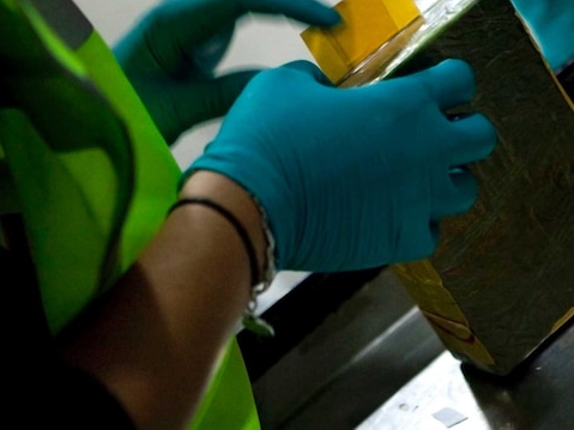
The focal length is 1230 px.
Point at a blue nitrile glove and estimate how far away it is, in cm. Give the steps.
Location: (352, 162)
Edge pixels: (189, 169), (489, 152)
Size in pixels = √((489 - 189)² + (169 - 152)²) = 300 px
Real size ≈ 15.3 cm
Depth = focal length × real size / size in pixels = 1230 × 15.3 / 300 = 62.7 cm
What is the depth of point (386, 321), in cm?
86.8
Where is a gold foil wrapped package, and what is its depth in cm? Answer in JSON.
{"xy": [521, 183], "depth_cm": 70.2}
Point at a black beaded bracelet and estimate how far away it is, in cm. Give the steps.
Location: (239, 232)
Edge pixels: (198, 197), (264, 284)
Size in pixels = √((264 - 198)² + (284 - 197)²) = 109 px
Real size ≈ 5.1 cm
Depth = focal length × real size / size in pixels = 1230 × 5.1 / 109 = 57.6 cm
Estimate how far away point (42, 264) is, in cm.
57.7
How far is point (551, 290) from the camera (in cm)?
73.2
